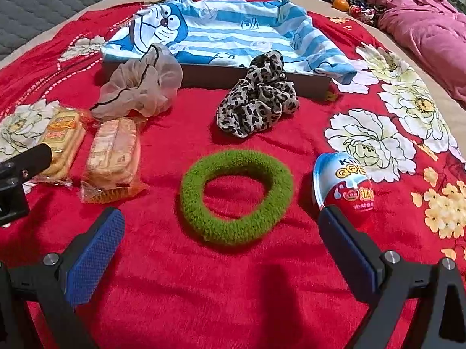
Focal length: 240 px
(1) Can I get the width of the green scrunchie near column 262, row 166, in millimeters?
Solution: 72 mm, roughly.
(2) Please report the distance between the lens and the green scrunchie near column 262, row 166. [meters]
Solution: 0.172 m or so.
